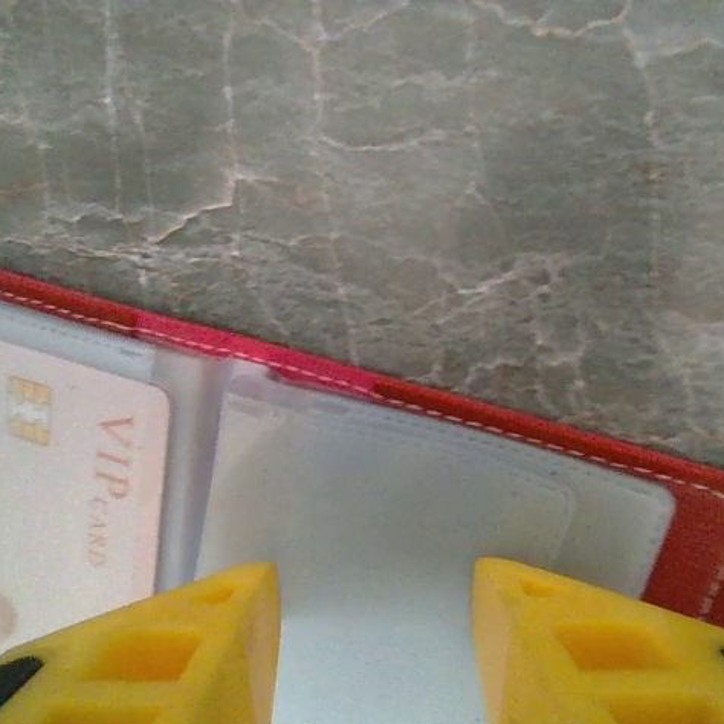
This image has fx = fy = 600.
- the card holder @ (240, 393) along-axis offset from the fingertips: 2 cm.
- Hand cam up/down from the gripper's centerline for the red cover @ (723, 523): Up.
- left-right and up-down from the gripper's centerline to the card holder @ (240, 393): Left by 2 cm / up by 2 cm.
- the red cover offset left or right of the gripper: Right by 5 cm.
